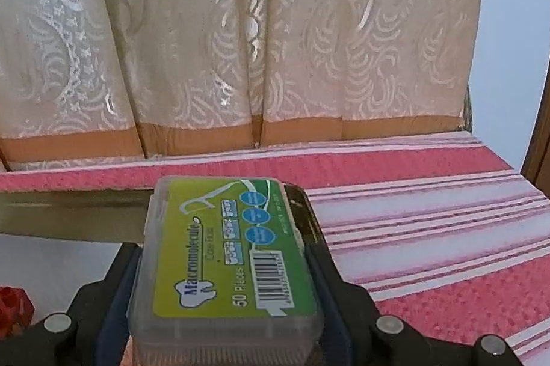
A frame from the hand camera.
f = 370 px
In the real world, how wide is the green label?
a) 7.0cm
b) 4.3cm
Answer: b)
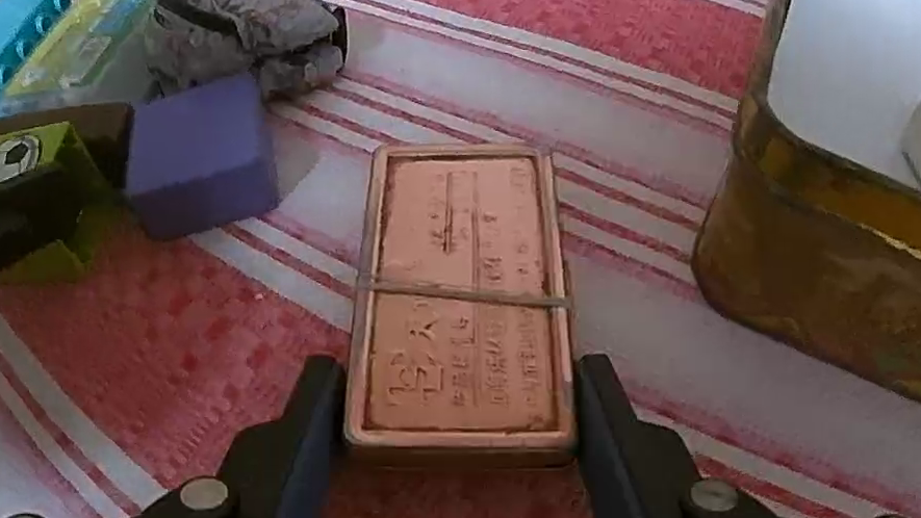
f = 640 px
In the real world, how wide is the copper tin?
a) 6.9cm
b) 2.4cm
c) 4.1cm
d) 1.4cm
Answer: c)
